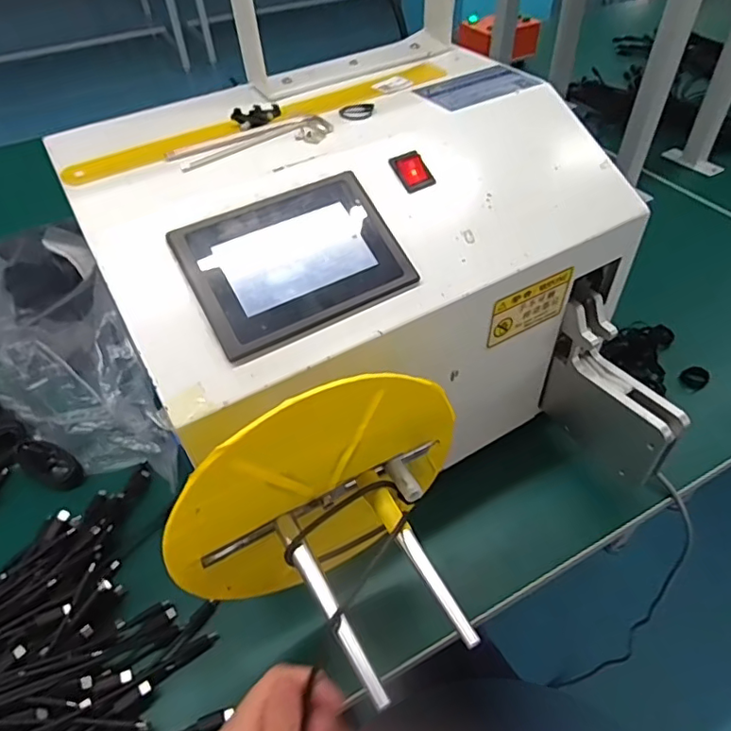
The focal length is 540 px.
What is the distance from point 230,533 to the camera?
0.321 metres

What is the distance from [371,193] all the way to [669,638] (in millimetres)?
1380

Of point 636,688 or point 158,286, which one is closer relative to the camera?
point 158,286

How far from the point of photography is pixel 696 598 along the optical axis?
1288 mm

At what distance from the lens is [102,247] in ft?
1.113

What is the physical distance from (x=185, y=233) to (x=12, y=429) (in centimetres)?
37.1

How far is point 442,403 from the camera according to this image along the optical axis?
0.350m

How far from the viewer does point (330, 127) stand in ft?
1.385

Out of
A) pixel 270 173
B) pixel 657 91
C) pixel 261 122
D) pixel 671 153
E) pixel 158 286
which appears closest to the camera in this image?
pixel 158 286

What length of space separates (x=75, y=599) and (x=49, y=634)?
2.9 cm

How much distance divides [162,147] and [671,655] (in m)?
1.490

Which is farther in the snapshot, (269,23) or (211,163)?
(269,23)

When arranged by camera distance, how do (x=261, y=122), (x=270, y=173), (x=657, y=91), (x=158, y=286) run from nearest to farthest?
1. (x=158, y=286)
2. (x=270, y=173)
3. (x=261, y=122)
4. (x=657, y=91)

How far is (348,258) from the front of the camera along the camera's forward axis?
364 mm

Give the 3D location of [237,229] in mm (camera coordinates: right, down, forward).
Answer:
(-84, -90, 357)

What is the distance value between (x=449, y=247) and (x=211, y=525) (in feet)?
0.793

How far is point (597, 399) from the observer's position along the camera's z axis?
1.553 feet

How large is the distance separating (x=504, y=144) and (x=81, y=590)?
1.604 feet

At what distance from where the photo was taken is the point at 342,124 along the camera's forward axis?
0.428m

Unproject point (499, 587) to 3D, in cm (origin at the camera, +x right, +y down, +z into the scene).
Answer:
(12.0, 20.0, 48.8)

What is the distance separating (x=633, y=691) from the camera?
1243 millimetres

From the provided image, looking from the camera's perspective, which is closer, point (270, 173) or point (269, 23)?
point (270, 173)

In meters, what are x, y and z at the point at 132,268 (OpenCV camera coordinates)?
(-0.146, -0.061, 0.339)
